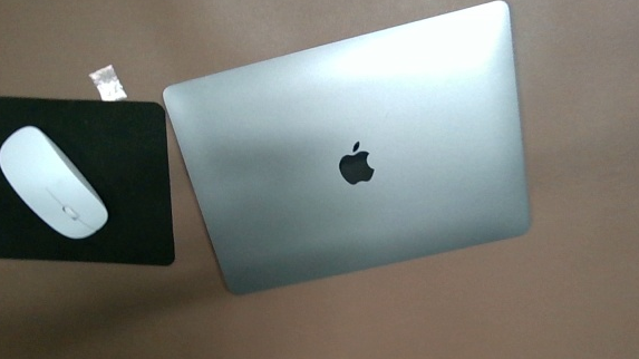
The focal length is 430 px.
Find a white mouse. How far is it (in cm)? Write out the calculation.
Location: (44, 177)
Opposite edges: (8, 137), (93, 232)
Span in pixels = √((93 - 8)² + (232 - 137)²) = 127 px
True span ≈ 11.2 cm
Depth = focal length × true span / span in pixels = 430 × 11.2 / 127 = 37.9 cm
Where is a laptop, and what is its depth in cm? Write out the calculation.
Location: (366, 151)
Opposite edges: (197, 197), (519, 115)
Span in pixels = √((519 - 197)² + (197 - 115)²) = 332 px
True span ≈ 30.1 cm
Depth = focal length × true span / span in pixels = 430 × 30.1 / 332 = 39.0 cm
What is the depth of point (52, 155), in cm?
38.7
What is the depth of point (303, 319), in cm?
45.5
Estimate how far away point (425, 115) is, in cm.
38.1
